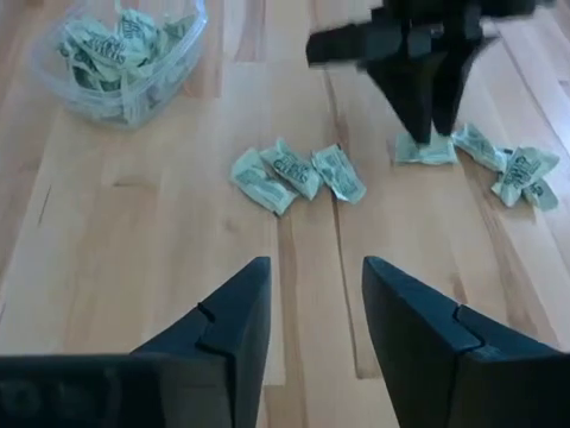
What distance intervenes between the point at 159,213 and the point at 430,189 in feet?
0.695

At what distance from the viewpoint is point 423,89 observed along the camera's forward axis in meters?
0.264

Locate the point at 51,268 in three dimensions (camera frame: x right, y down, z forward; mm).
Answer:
(-152, 35, 253)

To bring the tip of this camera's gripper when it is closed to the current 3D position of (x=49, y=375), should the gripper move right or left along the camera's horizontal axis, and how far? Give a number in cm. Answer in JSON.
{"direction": "left", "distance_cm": 3.3}

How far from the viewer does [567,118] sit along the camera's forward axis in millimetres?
372

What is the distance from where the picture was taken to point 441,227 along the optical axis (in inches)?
11.68

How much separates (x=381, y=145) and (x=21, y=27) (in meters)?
0.351

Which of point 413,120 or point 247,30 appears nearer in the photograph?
point 413,120

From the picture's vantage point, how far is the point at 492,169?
32.7 cm

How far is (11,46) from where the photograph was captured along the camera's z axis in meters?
0.348

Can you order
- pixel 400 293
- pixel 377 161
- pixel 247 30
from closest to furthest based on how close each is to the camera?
1. pixel 400 293
2. pixel 377 161
3. pixel 247 30

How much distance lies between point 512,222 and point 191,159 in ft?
0.850

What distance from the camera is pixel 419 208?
30.3 cm

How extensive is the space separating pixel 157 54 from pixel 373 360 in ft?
0.904

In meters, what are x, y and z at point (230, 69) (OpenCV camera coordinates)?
(-0.050, -0.134, 0.360)

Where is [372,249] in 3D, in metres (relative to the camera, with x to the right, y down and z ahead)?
(0.063, 0.025, 0.282)

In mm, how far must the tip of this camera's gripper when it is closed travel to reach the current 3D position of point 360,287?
166

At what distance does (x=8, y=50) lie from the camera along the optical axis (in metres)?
0.345

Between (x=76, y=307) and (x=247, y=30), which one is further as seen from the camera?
(x=247, y=30)

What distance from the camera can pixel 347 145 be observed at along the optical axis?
0.328m

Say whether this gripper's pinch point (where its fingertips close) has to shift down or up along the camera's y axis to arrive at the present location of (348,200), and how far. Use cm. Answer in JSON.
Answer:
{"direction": "up", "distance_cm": 2.9}

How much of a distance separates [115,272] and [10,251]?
2.83 inches

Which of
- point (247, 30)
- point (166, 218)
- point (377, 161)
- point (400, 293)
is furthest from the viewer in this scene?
point (247, 30)

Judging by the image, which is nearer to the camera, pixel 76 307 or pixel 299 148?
pixel 76 307

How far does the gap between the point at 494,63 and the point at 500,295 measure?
10.31 inches

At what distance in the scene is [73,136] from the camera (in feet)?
1.004

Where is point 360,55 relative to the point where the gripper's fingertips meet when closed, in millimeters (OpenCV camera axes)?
(31, -108, 109)
